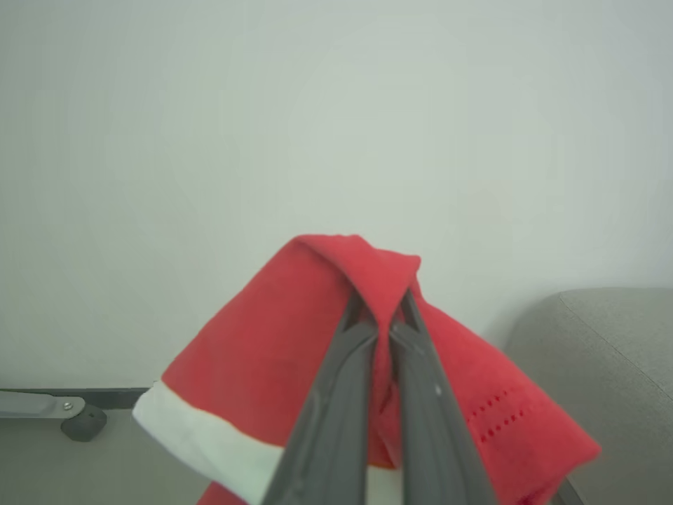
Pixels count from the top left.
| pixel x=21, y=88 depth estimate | 17 inches. |
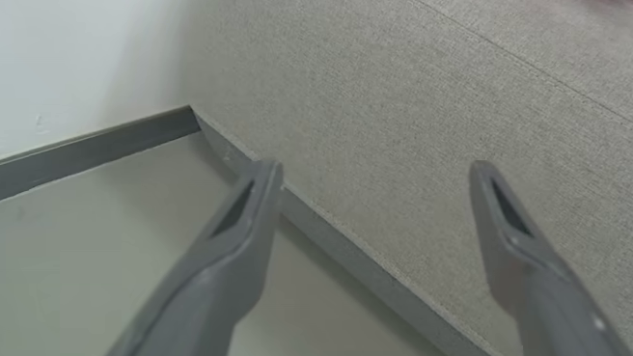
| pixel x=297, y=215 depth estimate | 19 inches. |
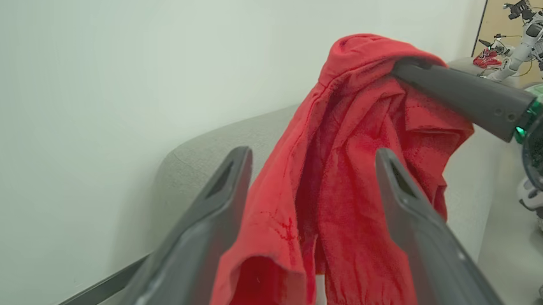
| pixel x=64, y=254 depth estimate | 23 inches. |
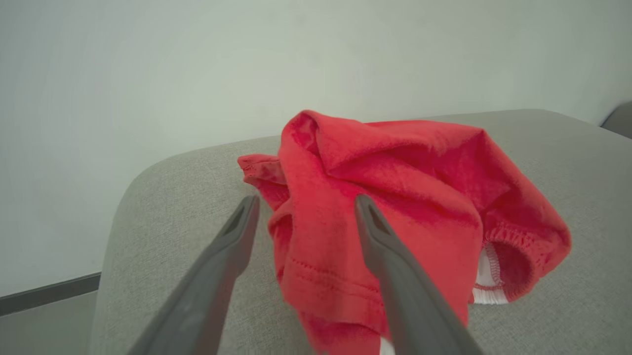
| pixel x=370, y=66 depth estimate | 17 inches. |
